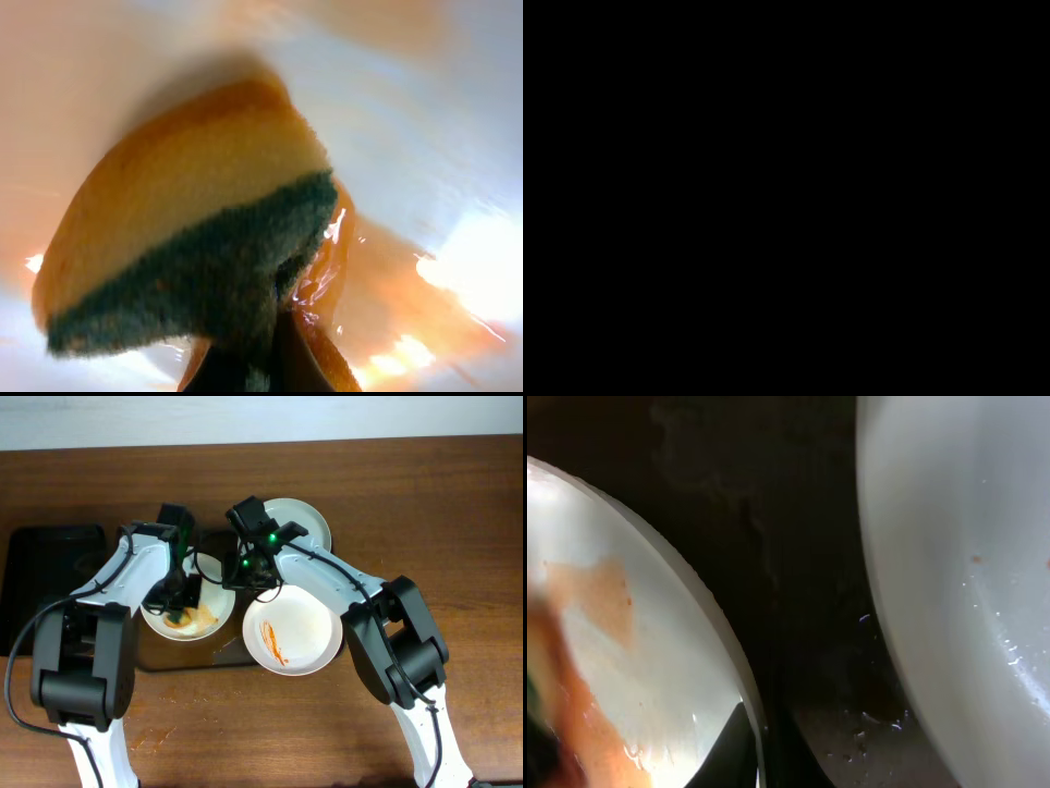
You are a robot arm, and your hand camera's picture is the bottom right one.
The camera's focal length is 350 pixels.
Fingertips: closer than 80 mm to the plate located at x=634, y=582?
yes

